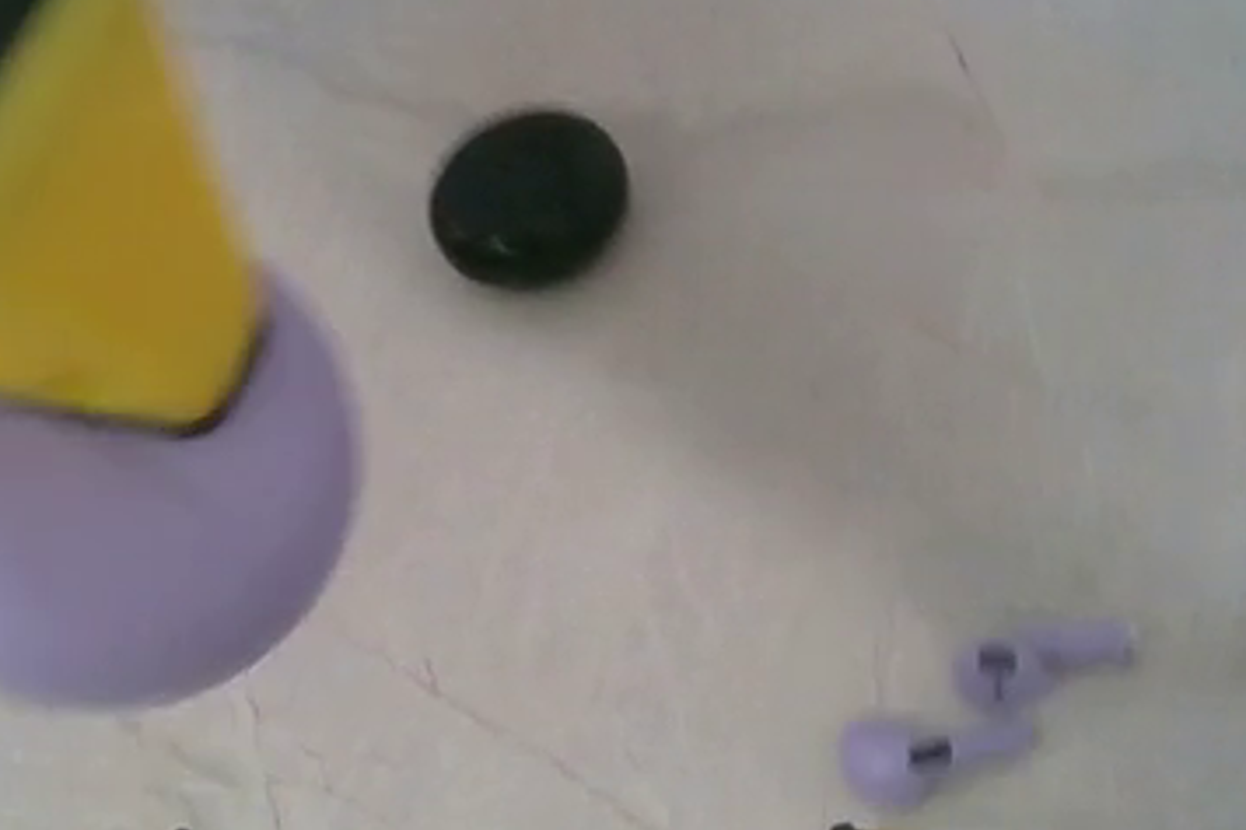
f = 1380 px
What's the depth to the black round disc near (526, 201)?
32.4 cm.
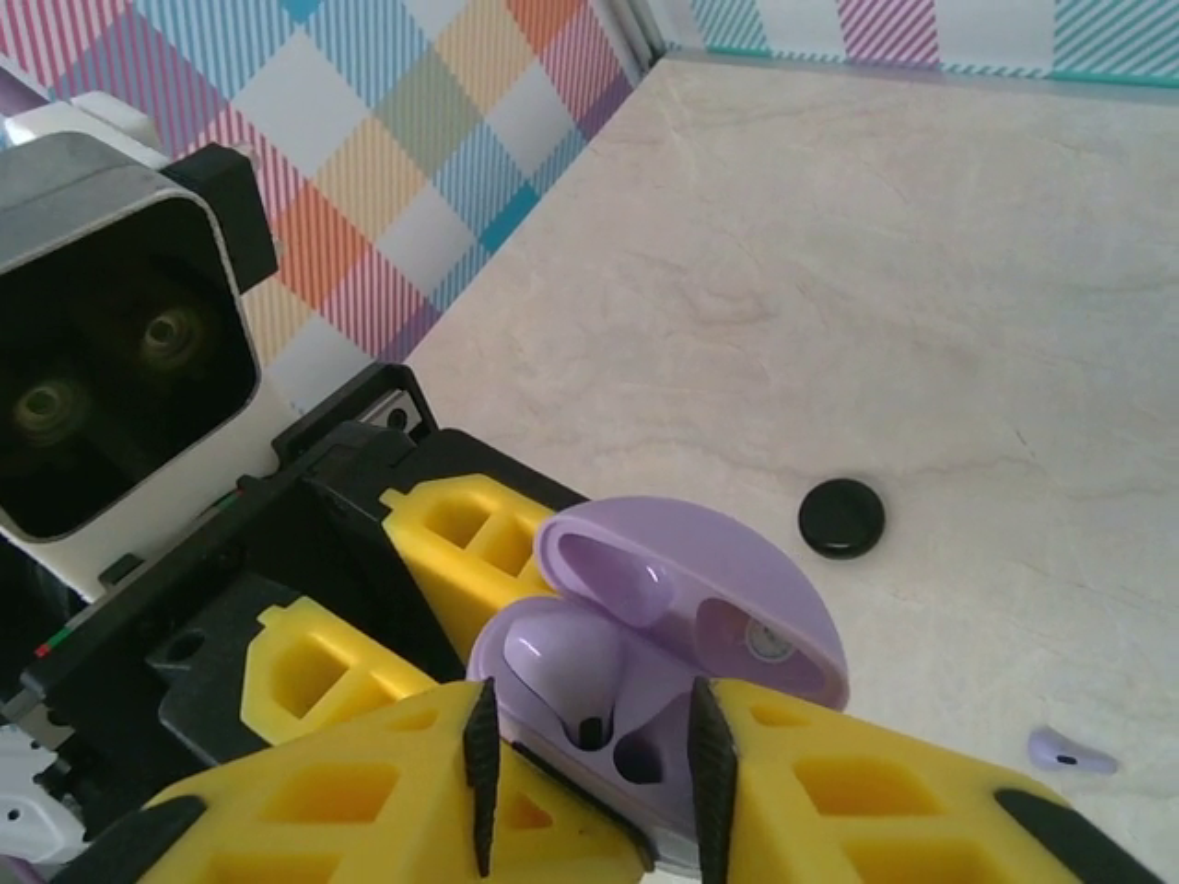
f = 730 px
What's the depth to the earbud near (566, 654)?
9.8 cm.
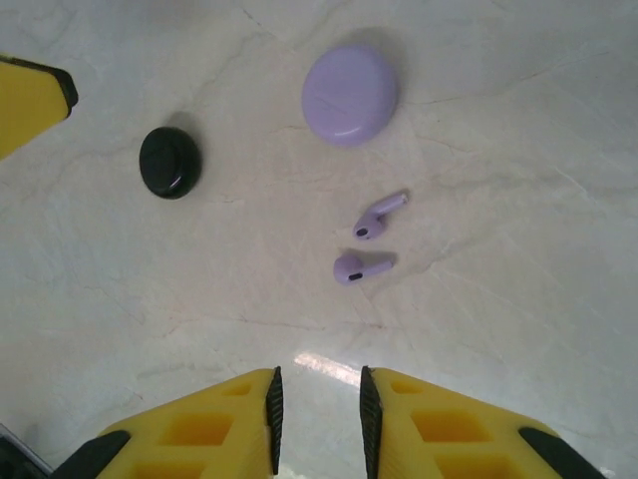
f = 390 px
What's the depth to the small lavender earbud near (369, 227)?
19.6 cm.
